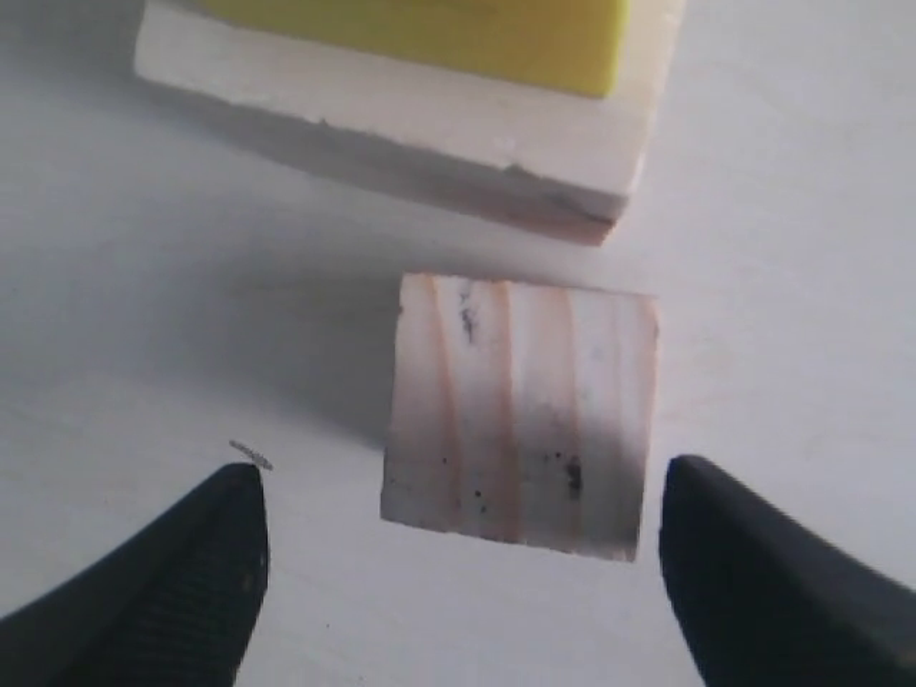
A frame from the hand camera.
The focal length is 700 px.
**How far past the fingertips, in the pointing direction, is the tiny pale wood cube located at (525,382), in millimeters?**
20

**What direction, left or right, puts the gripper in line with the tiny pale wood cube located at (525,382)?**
right

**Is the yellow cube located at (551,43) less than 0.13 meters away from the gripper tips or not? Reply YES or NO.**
YES

